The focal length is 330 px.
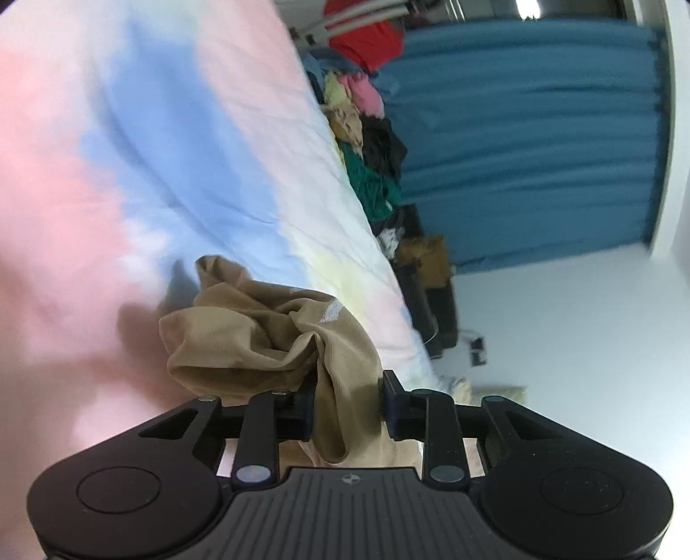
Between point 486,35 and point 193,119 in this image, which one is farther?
point 486,35

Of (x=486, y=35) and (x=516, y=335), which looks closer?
(x=486, y=35)

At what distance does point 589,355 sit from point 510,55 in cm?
158.0

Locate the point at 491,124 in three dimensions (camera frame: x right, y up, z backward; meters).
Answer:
(0.721, 0.781, -1.400)

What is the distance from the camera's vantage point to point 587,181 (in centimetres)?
144.4

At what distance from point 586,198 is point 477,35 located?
110.9cm

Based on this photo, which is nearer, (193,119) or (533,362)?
(193,119)

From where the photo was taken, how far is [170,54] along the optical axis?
204 millimetres

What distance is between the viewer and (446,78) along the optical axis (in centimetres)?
127.6

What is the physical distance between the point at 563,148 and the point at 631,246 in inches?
39.15

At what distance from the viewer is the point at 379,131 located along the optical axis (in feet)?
4.242

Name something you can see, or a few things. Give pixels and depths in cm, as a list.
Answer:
- sheet (171,145): 20.9 cm

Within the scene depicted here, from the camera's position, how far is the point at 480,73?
121.9cm

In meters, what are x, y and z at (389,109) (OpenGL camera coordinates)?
(0.213, 0.826, -1.440)

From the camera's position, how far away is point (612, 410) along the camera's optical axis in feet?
3.738

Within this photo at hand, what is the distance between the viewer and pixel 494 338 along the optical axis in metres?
1.758

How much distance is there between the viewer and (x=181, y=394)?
16.8cm

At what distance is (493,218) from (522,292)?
0.520m
